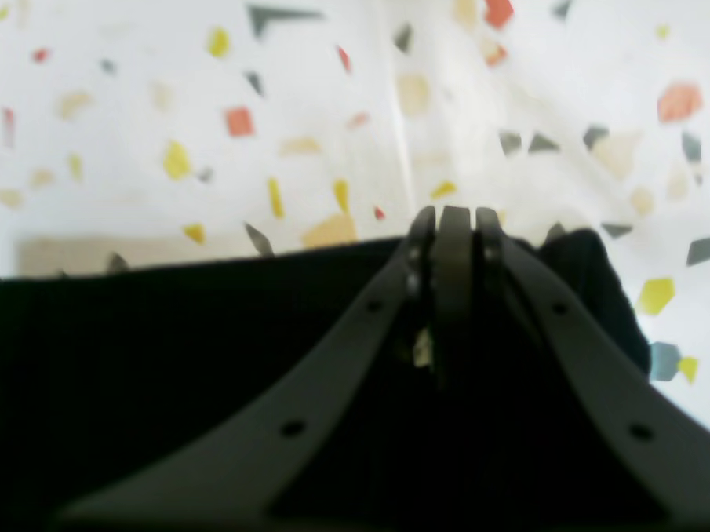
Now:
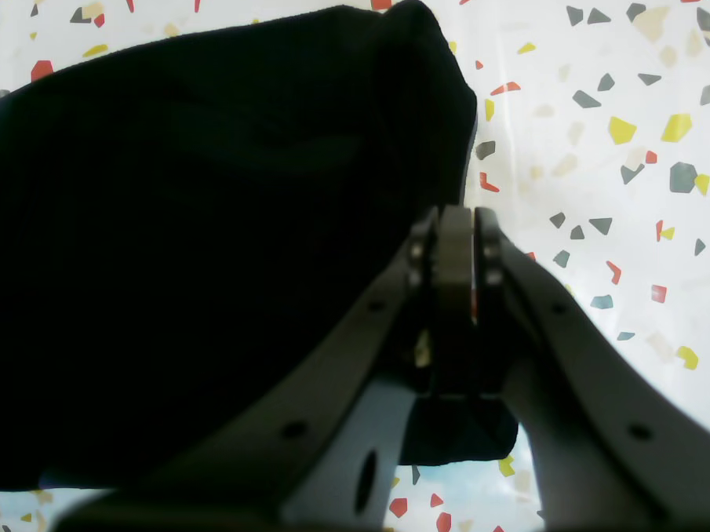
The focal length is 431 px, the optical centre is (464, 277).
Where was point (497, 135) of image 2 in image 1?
hidden
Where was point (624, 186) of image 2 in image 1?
hidden
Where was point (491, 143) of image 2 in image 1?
hidden
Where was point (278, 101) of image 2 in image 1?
[99, 287]
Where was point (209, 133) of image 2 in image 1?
[13, 330]
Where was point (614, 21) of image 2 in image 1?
[565, 154]
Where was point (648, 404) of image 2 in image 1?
on the gripper
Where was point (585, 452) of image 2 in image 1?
on the gripper
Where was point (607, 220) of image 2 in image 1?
hidden
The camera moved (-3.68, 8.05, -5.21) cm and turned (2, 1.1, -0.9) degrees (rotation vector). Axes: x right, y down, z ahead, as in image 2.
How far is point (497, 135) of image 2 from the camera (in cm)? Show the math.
Same point in image 1: hidden, so can't triangulate
Depth by eye: about 19.9 cm
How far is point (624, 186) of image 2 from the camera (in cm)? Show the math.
Same point in image 1: hidden, so can't triangulate
Depth by eye: about 20.0 cm
